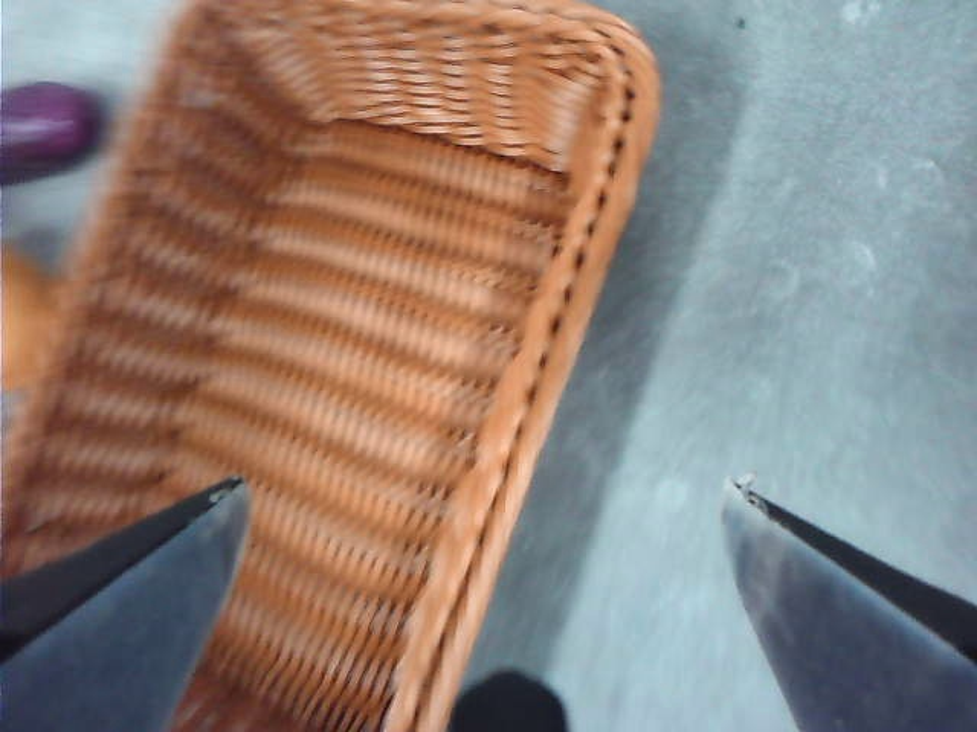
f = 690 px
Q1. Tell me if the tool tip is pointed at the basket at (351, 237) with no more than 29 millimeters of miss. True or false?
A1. False

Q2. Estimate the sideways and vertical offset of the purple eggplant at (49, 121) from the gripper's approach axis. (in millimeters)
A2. Left 207 millimeters, up 62 millimeters

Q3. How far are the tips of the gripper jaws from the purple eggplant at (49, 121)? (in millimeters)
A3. 310 millimeters

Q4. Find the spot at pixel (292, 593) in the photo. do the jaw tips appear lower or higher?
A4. Higher

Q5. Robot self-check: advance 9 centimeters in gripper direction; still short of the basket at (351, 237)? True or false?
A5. True

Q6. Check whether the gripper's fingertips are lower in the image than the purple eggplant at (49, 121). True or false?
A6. True

